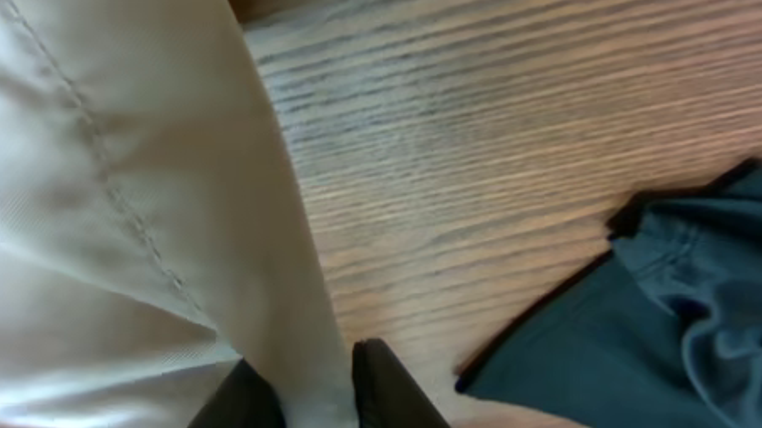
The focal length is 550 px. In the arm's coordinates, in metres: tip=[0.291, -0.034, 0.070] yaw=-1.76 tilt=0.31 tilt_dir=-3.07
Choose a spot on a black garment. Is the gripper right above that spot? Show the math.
Black garment: at (681, 351)
Spot straight below the gripper: (296, 107)
Gap right in the picture ≈ 0.155 m
Gap up in the picture ≈ -0.117 m
Picture right, in the arm's axes = (cos(yaw), sin(yaw)) = (cos(-1.76), sin(-1.76)) = (-0.188, -0.982)
Picture up, in the arm's axes = (-sin(yaw), cos(yaw)) = (0.982, -0.188)
Move = gap right · picture right + gap up · picture up = 0.155 · (-0.188, -0.982) + (-0.117) · (0.982, -0.188) = (-0.144, -0.130) m
Goal = tip + move = (0.291, -0.034) + (-0.144, -0.130) = (0.147, -0.164) m
Length of the move = √((-0.144)² + (-0.130)²) = 0.194 m
Lined up (within 0.02 m)? 0.194 ≥ 0.02, so no
